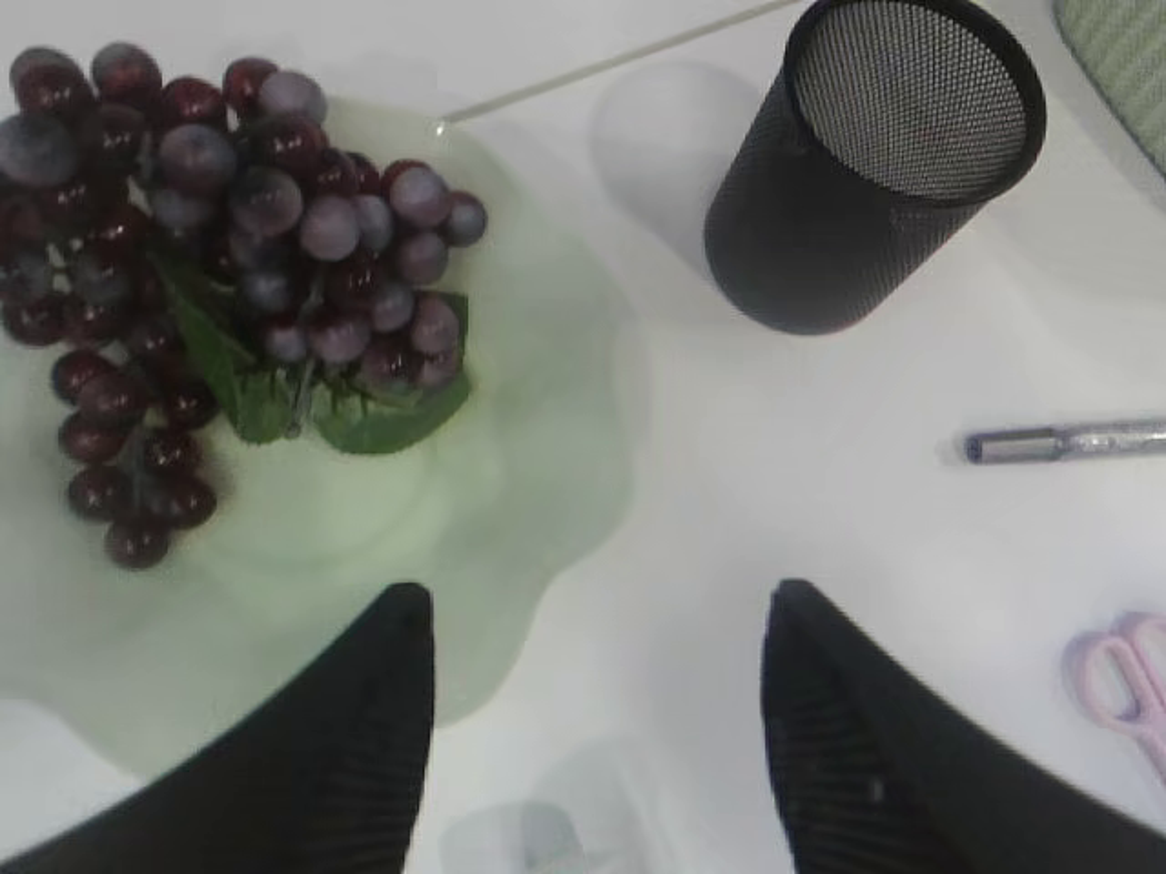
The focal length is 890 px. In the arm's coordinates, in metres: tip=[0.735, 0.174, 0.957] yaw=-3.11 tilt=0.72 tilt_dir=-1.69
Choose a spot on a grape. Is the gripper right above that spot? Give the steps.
Grape: at (39, 150)
Going straight down, the gripper lands at: (515, 694)
Error right in the image ≈ -0.130 m
Error up in the image ≈ 0.125 m
Image right, in the arm's axes = (cos(yaw), sin(yaw)) = (cos(-3.11), sin(-3.11)) = (-1.000, -0.032)
Image up, in the arm's axes = (-sin(yaw), cos(yaw)) = (0.032, -1.000)
Move = error right × image right + error up × image up = -0.130 × (-1.000, -0.032) + 0.125 × (0.032, -1.000) = (0.134, -0.121) m
Target = tip + move = (0.735, 0.174) + (0.134, -0.121) = (0.869, 0.053) m
Distance to move = √(0.134² + (-0.121)²) = 0.181 m
Lined up (within 0.02 m)? 0.181 ≥ 0.02, so no
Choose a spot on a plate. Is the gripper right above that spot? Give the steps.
Plate: at (152, 660)
Going straight down, the gripper lands at: (515, 694)
Error right in the image ≈ -0.117 m
Error up in the image ≈ 0.010 m
Image right, in the arm's axes = (cos(yaw), sin(yaw)) = (cos(-3.11), sin(-3.11)) = (-1.000, -0.032)
Image up, in the arm's axes = (-sin(yaw), cos(yaw)) = (0.032, -1.000)
Move = error right × image right + error up × image up = -0.117 × (-1.000, -0.032) + 0.010 × (0.032, -1.000) = (0.117, -0.006) m
Target = tip + move = (0.735, 0.174) + (0.117, -0.006) = (0.852, 0.168) m
Distance to move = √(0.117² + (-0.006)²) = 0.117 m
Lined up (within 0.02 m)? 0.117 ≥ 0.02, so no
